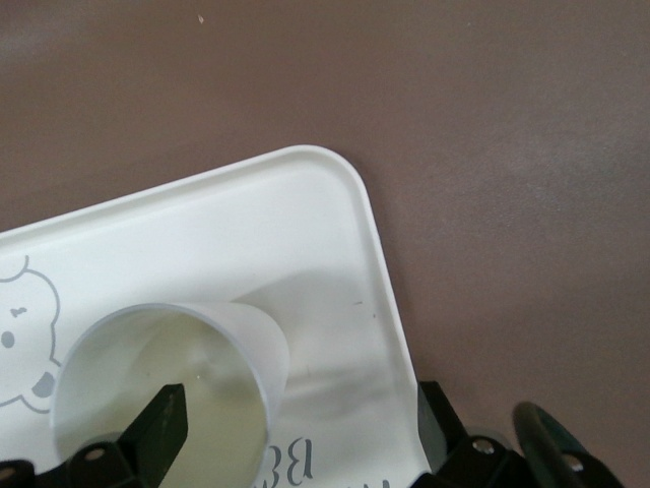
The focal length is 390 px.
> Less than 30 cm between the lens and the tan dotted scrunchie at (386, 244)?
I can't tell, because I don't see any tan dotted scrunchie.
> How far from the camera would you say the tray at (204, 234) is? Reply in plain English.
I'd say 21.4 cm.
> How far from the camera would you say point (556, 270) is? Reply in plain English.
Roughly 19.6 cm.
